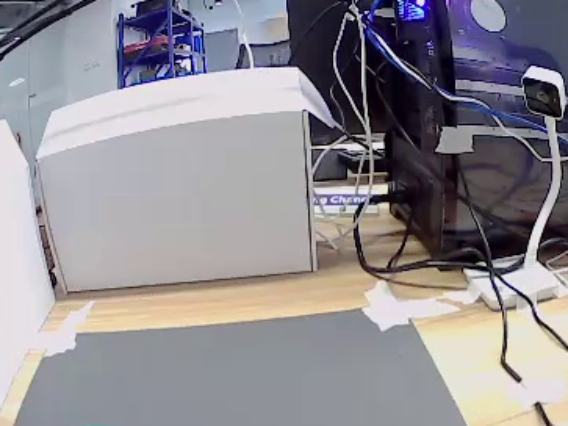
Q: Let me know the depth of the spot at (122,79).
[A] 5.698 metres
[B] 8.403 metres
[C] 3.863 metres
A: C
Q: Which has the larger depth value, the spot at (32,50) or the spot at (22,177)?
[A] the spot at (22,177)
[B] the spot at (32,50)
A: B
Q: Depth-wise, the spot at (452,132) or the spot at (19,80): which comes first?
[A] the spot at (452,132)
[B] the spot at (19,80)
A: A
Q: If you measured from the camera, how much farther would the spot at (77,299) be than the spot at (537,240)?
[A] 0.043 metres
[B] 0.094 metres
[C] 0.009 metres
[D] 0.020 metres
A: B
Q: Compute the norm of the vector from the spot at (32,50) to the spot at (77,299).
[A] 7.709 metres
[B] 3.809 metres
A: B
